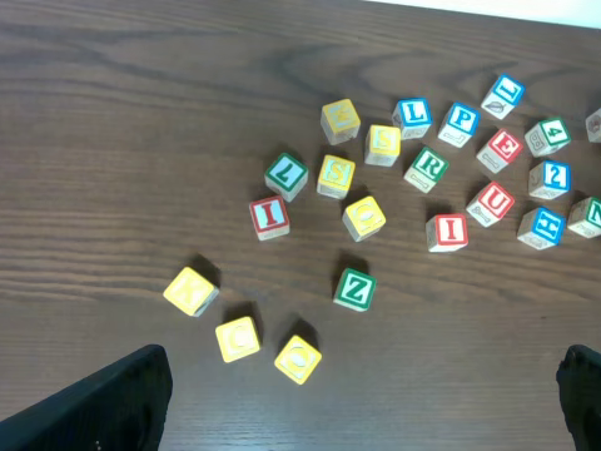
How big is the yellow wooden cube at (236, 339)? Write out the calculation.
Physical size ≈ 3.1 cm
Opposite edges: (219, 345), (256, 334)
Apparent size = √((256 − 219)² + (345 − 334)²) = 39 px
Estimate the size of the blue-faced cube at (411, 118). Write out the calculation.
Physical size ≈ 4.0 cm
Opposite edges: (392, 121), (431, 116)
Apparent size = √((431 − 392)² + (121 − 116)²) = 39 px
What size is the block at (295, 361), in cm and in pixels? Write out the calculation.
Physical size ≈ 3.1 cm
Opposite edges: (286, 375), (309, 344)
Apparent size = √((309 − 286)² + (375 − 344)²) = 39 px
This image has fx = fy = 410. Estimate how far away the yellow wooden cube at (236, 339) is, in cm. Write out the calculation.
Distance from the camera = focal length × physical size / apparent size = 410 × 3.1 / 39 = 32.6 cm
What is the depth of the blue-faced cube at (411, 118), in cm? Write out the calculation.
Distance from the camera = focal length × physical size / apparent size = 410 × 4.0 / 39 = 42.1 cm
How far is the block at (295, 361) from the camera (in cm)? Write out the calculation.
Distance from the camera = focal length × physical size / apparent size = 410 × 3.1 / 39 = 32.6 cm
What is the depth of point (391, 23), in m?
0.48
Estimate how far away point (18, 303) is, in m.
0.34
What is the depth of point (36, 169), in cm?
37.3
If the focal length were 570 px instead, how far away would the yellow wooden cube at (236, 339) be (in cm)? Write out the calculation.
Distance from the camera = focal length × physical size / apparent size = 570 × 3.1 / 39 = 45.3 cm
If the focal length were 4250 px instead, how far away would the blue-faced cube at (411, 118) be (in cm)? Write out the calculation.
Distance from the camera = focal length × physical size / apparent size = 4250 × 4.0 / 39 = 435.9 cm
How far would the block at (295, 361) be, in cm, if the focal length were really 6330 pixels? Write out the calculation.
Distance from the camera = focal length × physical size / apparent size = 6330 × 3.1 / 39 = 503.2 cm
